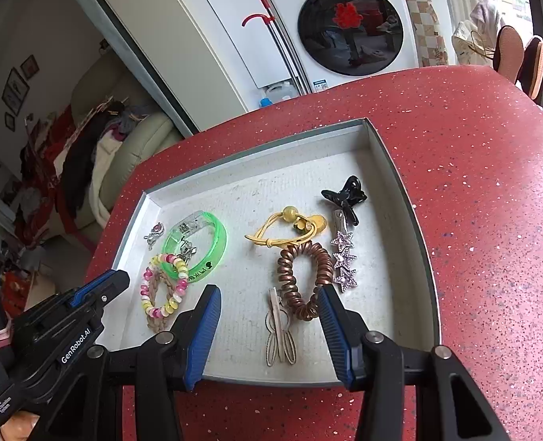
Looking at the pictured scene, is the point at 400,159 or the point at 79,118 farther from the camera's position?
the point at 79,118

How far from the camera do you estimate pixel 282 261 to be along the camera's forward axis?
0.554 feet

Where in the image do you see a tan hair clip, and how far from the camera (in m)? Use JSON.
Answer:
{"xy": [280, 340], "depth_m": 0.151}

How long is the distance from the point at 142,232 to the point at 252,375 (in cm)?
22.5

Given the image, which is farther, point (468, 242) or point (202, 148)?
point (202, 148)

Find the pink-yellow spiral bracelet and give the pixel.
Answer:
(163, 307)

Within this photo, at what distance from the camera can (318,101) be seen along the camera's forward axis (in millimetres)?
328

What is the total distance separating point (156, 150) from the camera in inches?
35.82

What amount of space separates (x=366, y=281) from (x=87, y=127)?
51.67 inches

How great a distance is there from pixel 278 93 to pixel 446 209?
119.5 cm

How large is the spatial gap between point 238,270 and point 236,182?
115mm

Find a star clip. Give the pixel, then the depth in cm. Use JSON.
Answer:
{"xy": [344, 263], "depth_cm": 16.0}

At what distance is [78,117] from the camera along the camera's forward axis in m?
1.21

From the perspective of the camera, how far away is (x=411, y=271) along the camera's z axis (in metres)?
0.14

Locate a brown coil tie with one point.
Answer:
(306,276)

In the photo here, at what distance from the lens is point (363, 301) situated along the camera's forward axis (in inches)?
5.76

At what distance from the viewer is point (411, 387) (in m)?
0.10

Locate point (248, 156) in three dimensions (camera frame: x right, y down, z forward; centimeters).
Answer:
(-2.4, -6.7, 25.1)

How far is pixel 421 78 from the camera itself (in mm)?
272

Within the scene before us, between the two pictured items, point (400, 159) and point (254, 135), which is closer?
point (400, 159)

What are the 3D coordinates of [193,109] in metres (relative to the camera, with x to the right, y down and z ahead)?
(-0.342, -0.493, 0.964)

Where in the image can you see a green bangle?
[215, 248]

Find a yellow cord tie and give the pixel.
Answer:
[286, 228]
